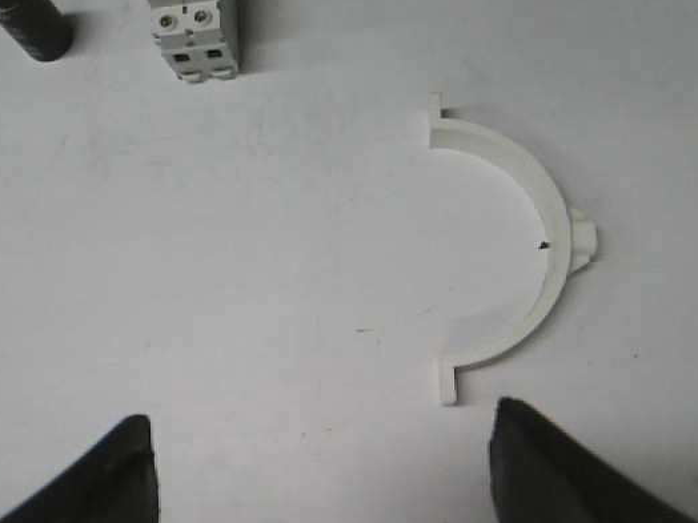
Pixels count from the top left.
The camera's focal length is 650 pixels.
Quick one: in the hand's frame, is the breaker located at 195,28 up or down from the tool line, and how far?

up by 7.2 cm

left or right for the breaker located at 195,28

left

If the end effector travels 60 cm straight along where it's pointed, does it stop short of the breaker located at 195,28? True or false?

false

